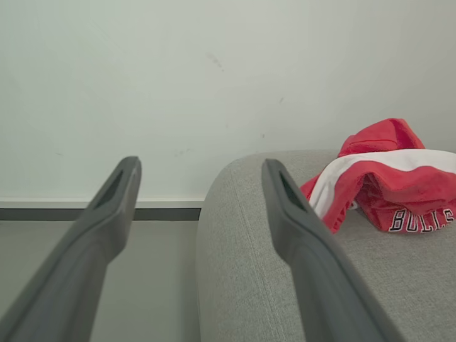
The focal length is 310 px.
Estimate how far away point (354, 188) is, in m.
0.276
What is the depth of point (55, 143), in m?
0.725
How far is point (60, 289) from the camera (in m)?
0.065
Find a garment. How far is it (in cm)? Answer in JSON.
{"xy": [405, 180], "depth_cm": 27.6}
